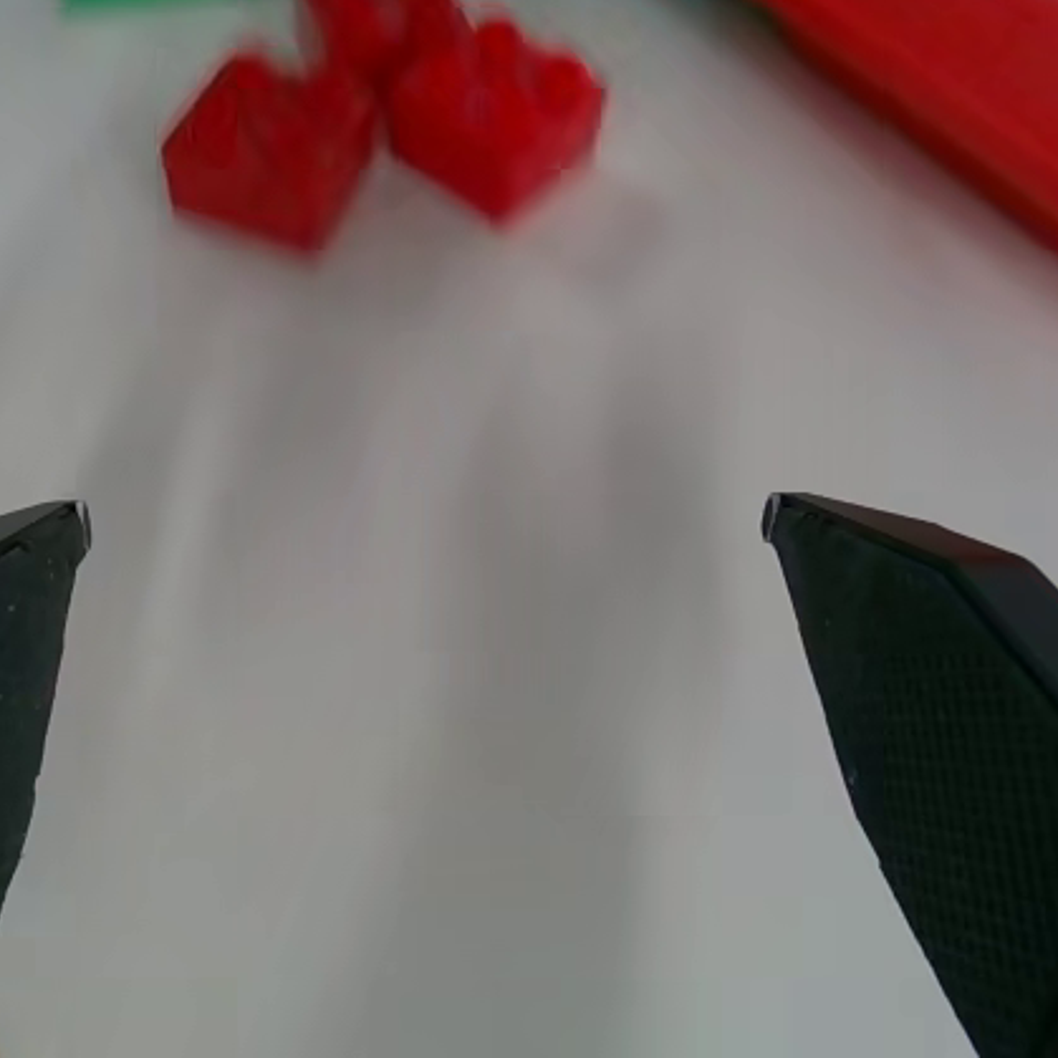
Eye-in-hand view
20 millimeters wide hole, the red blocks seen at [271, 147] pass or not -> No.
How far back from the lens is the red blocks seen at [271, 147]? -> 183 millimeters.
